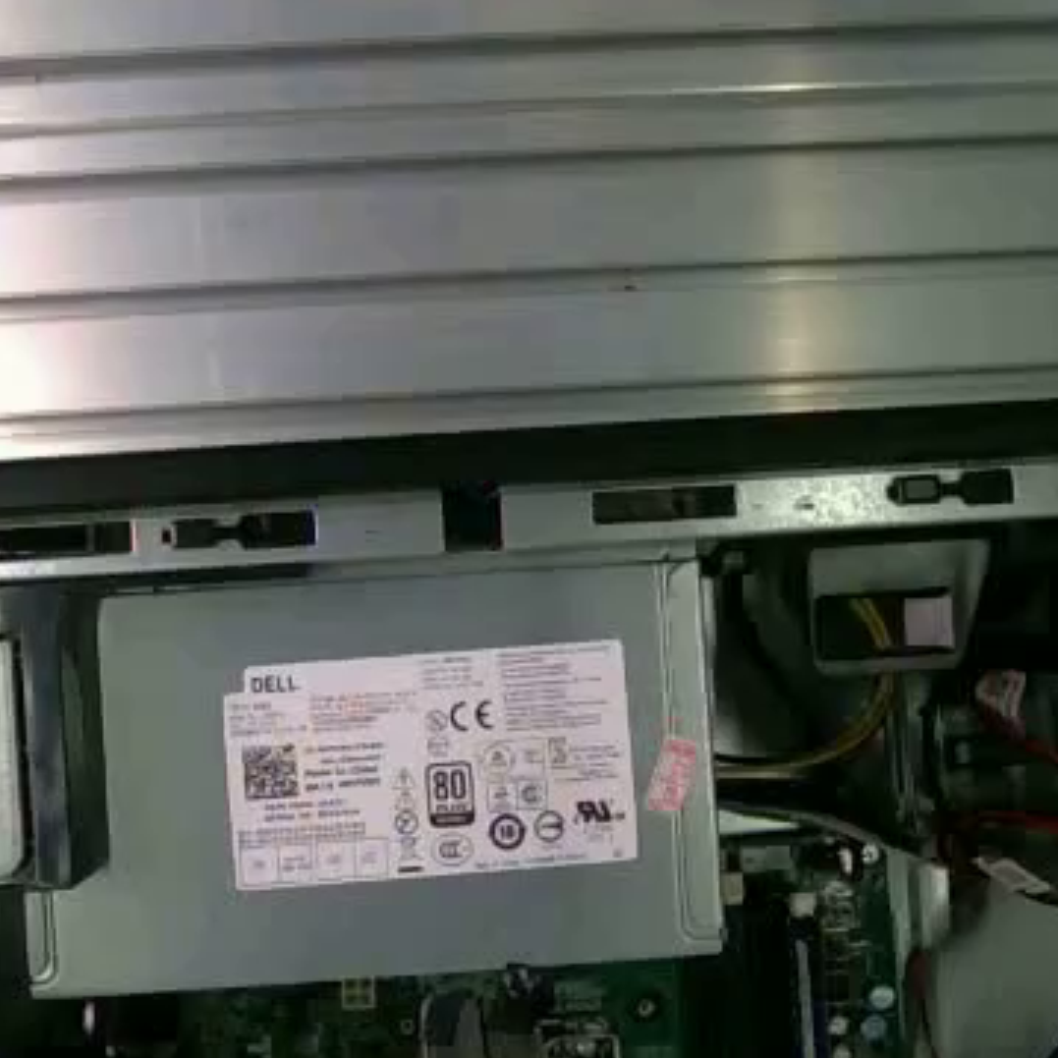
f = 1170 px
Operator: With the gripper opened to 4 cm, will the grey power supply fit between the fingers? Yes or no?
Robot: no
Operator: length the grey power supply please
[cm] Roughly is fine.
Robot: About 12 cm, I think.
